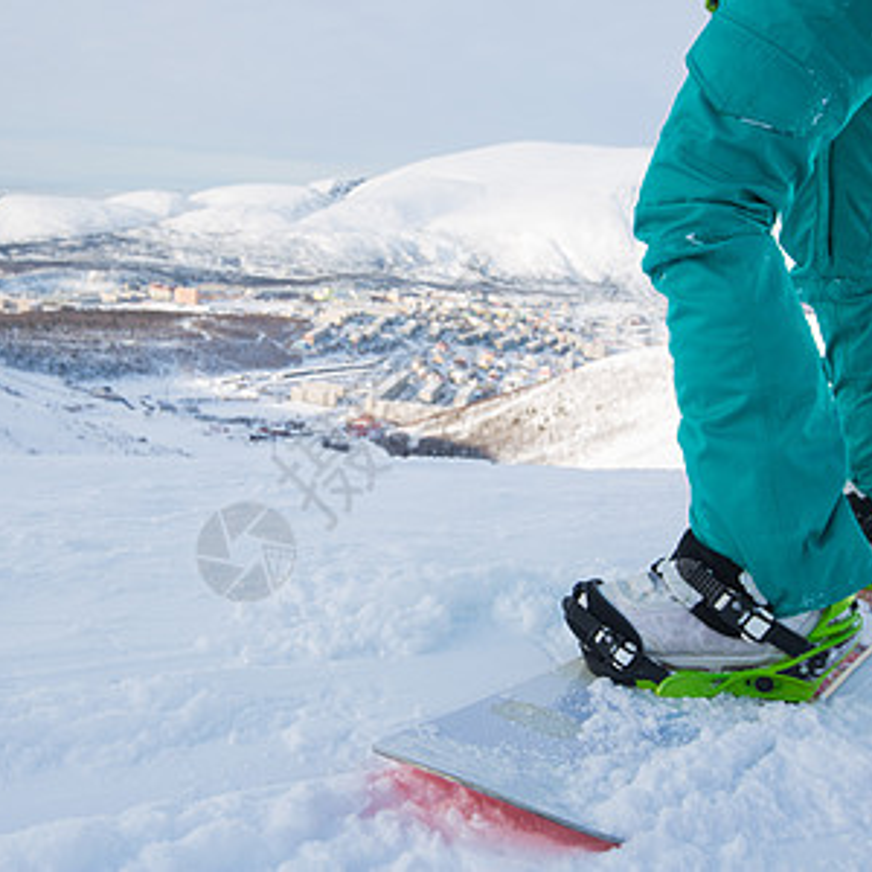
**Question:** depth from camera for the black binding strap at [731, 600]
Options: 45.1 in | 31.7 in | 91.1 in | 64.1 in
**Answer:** 45.1 in

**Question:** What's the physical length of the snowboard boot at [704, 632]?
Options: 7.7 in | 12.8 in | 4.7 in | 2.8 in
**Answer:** 12.8 in

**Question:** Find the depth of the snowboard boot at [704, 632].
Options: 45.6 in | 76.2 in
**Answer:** 45.6 in

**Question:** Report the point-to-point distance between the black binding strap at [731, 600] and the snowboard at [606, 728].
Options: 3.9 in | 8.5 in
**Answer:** 8.5 in

